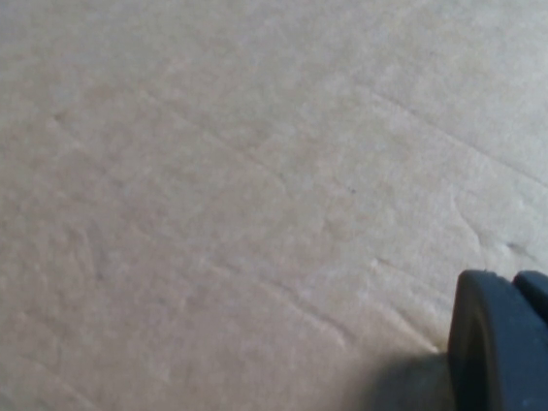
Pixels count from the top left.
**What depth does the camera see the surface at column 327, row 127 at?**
19.4 cm

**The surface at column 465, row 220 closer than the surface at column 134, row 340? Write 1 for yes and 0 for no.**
0

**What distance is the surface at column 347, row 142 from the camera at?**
19.1 cm

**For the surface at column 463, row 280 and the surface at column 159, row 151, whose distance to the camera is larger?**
The surface at column 159, row 151

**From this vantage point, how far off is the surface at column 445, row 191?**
18.3 cm

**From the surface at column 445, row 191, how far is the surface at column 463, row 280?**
4.0 cm

